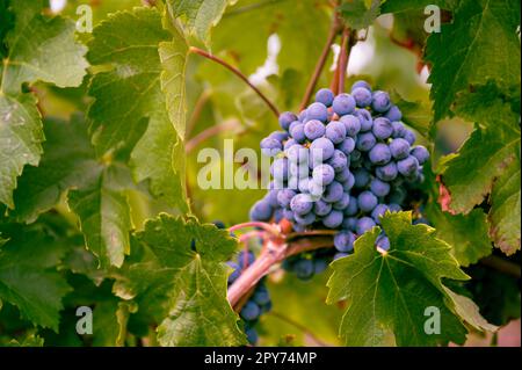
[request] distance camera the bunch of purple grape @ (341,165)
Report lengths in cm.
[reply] 70 centimetres
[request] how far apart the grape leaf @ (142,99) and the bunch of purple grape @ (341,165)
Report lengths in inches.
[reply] 6 inches
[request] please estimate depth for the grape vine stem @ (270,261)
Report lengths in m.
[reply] 0.76 metres
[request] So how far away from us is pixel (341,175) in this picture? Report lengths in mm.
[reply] 715 millimetres
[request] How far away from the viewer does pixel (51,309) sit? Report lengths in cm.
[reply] 76 centimetres
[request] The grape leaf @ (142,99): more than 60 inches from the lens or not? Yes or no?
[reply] no
